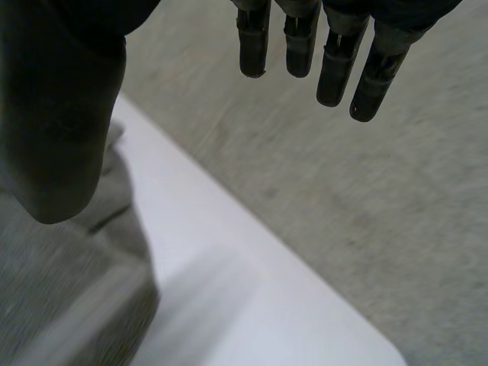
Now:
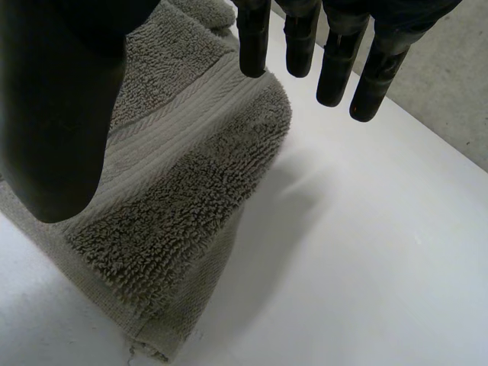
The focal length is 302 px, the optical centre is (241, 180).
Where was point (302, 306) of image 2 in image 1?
out of view
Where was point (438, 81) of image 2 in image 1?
[297, 218]
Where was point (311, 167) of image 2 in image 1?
[177, 330]
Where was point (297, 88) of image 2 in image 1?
[183, 240]
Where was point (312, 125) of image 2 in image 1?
[187, 282]
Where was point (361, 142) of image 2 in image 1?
[226, 289]
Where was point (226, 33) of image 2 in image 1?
[125, 209]
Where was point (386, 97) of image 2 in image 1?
[263, 226]
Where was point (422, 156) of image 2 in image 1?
[277, 289]
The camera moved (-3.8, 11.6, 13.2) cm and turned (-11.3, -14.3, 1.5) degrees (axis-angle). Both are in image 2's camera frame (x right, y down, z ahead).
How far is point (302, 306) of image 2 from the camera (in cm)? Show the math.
Match in image 1: out of view, so can't triangulate
Depth: about 15.9 cm
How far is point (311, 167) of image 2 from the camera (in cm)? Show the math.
Match in image 1: (177, 330)
Lens distortion: small
Without the rotation = (177, 330) rotated by (11.3, 14.3, -1.5) degrees = (258, 260)
Shift in y = 260 - 167 = 93 px
Pixels from centre = 260 - 180 = 80 px
Depth = (focal length * move down - pixels from centre * move ahead) / shift = (302 * 11.6 - 80 * 13.2) / 93 = (3503.2 - 1056) / 93 = 2447.2 / 93 = 26.3 cm
